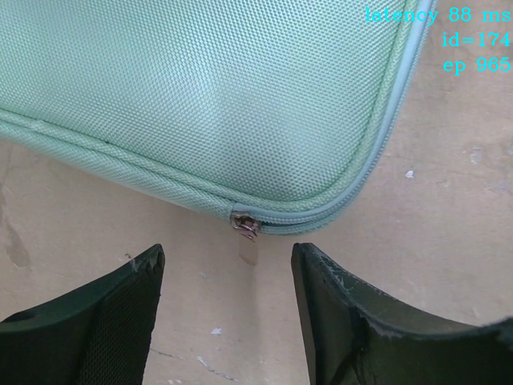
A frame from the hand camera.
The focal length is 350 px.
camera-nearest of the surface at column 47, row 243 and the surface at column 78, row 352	surface at column 78, row 352
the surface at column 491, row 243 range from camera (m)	0.222
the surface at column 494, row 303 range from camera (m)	0.218
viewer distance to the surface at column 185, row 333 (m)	0.226
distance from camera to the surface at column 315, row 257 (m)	0.134
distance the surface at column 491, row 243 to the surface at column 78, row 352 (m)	0.241
